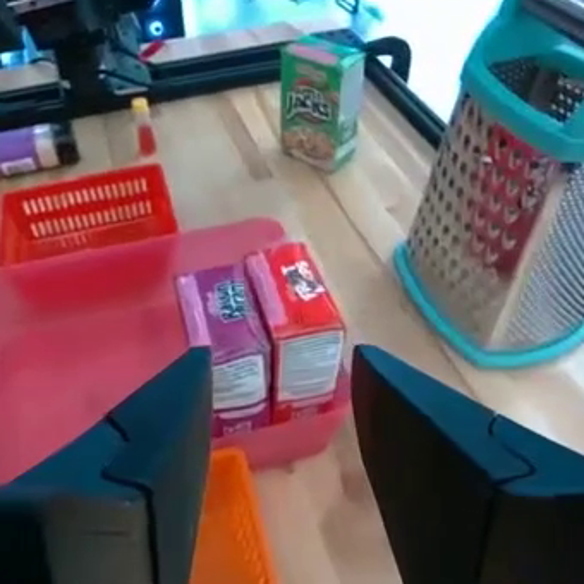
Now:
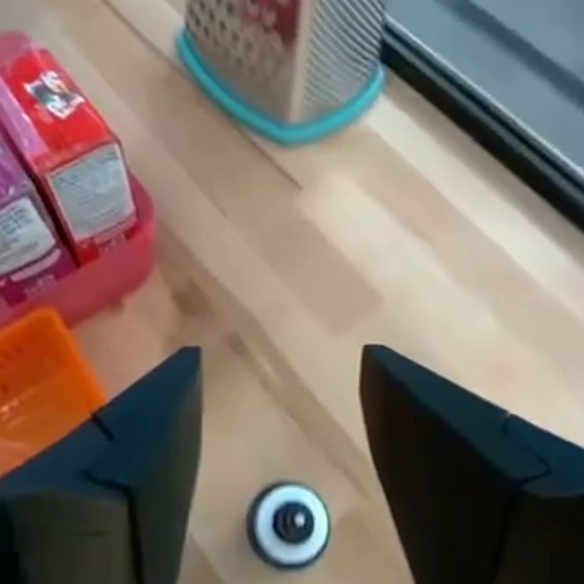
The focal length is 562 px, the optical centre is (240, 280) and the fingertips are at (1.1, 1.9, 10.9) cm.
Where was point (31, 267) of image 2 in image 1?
[239, 411]
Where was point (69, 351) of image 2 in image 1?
[245, 492]
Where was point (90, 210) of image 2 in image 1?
[300, 378]
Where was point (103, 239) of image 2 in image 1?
[299, 405]
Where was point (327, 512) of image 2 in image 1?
out of view
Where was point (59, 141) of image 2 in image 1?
[298, 318]
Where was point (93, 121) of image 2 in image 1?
[328, 308]
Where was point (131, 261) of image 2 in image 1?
[313, 432]
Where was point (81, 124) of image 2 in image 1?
[318, 309]
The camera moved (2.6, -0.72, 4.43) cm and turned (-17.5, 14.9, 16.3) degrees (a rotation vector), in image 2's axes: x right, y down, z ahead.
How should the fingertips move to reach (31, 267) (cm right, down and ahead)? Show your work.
Same point in image 1: (239, 411)
Lens distortion: small
With the camera's turn undone = (239, 411) rotated by (17.5, -14.9, -16.3) degrees = (105, 256)
Disparity in x = 105 - 31 = 74 px
Pixels from centre = 105 - 240 = -135 px
Depth = (focal length * move right - pixels from centre * move ahead) / disparity = (562 * 2.6 - (-135) * 4.43) / 74 = (1461.2 - (-598.05)) / 74 = 2059.25 / 74 = 27.8 cm
Right of the camera = (x - centre x) * depth / focal length = (31 - 240) * 27.8 / 562 = -10.3 cm
Down from the camera = (y - centre y) * depth / focal length = (267 - 280) * 27.8 / 562 = -0.6 cm
From the fingertips = (right, down, depth) - fingertips = (-10.3, -0.6, 27.8) - (1.1, 1.9, 10.9) = (-11.4, -2.5, 16.9) cm
Between the fingers? no
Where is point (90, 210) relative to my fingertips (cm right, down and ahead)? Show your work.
Same point in image 1: (300, 378)
Lens distortion: small
With the camera's turn undone = (300, 378) rotated by (17.5, -14.9, -16.3) degrees = (154, 207)
Disparity in x = 154 - 90 = 64 px
Pixels from centre = 154 - 240 = -86 px
Depth = (focal length * move right - pixels from centre * move ahead) / disparity = (562 * 2.6 - (-86) * 4.43) / 64 = (1461.2 - (-380.98)) / 64 = 1842.18 / 64 = 28.8 cm
Right of the camera = (x - centre x) * depth / focal length = (90 - 240) * 28.8 / 562 = -7.7 cm
Down from the camera = (y - centre y) * depth / focal length = (210 - 280) * 28.8 / 562 = -3.6 cm
From the fingertips = (right, down, depth) - fingertips = (-7.7, -3.6, 28.8) - (1.1, 1.9, 10.9) = (-8.8, -5.5, 17.9) cm
Between the fingers? no
